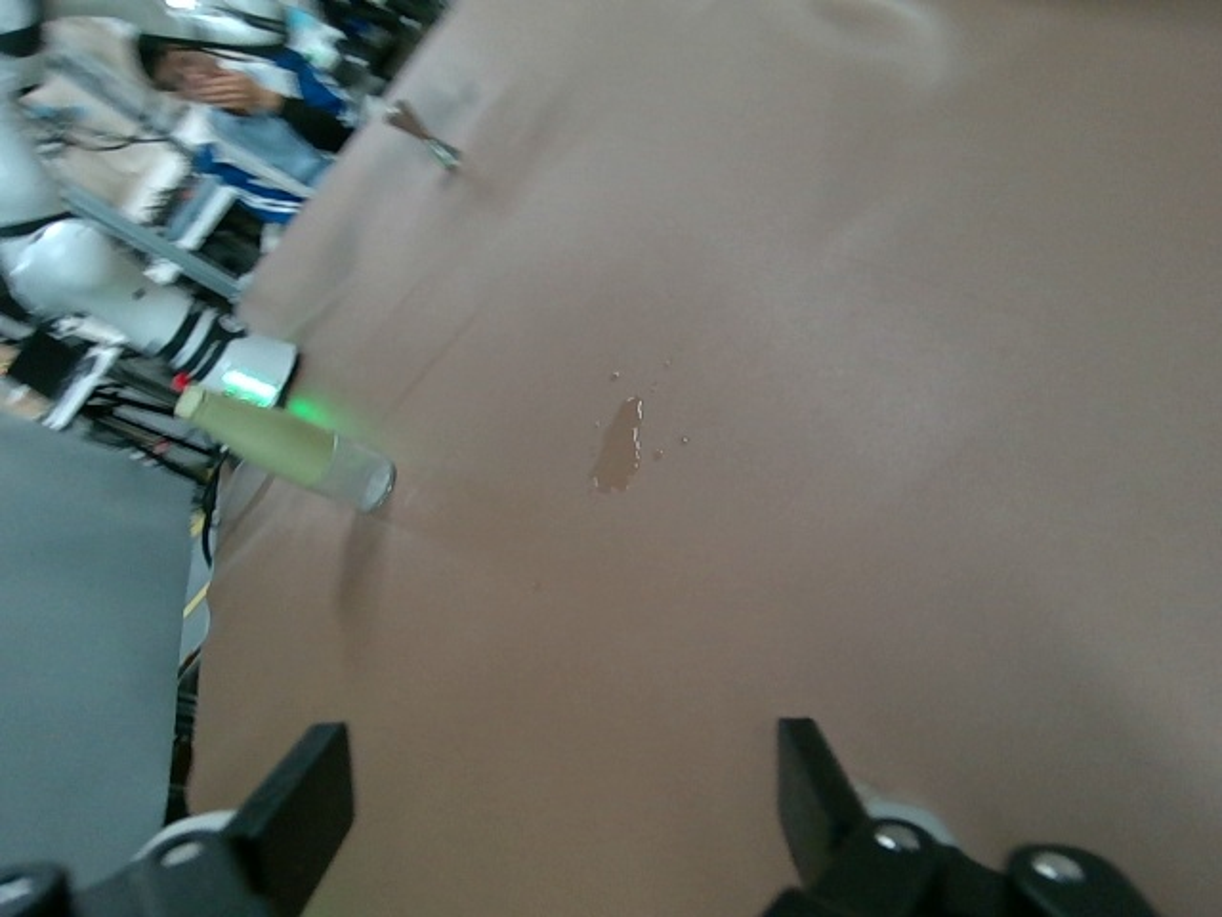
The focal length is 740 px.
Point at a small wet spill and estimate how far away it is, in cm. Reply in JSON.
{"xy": [617, 467], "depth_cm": 64.4}
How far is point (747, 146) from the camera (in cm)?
71.4
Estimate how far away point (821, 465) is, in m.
0.508
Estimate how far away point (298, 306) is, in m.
1.472
